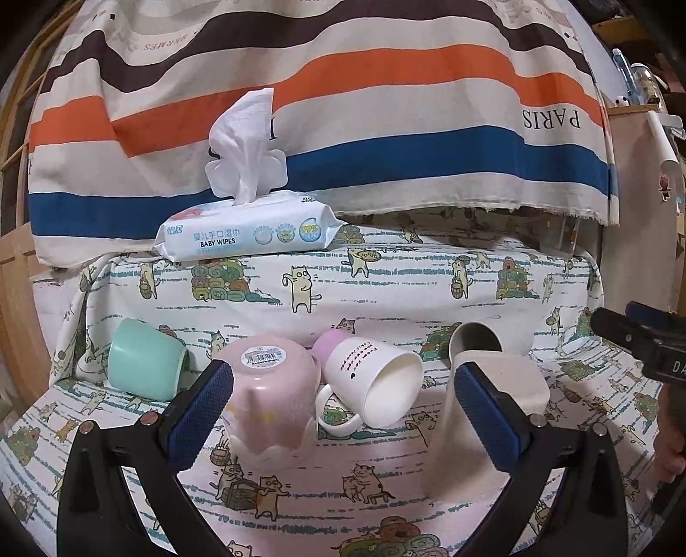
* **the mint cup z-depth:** 224 mm
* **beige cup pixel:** (463, 444)
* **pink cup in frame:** Yes
